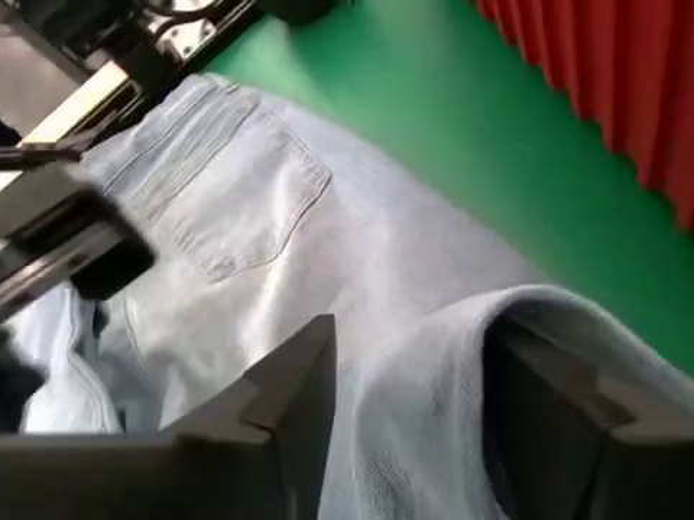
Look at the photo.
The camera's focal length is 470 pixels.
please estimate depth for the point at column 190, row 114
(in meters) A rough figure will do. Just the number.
0.44

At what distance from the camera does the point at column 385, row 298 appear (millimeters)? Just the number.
301

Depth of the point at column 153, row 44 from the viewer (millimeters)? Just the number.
491

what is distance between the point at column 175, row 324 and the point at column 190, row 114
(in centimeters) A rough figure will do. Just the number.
21

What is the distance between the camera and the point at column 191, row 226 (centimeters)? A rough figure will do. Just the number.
39

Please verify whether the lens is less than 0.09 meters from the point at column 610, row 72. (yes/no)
no

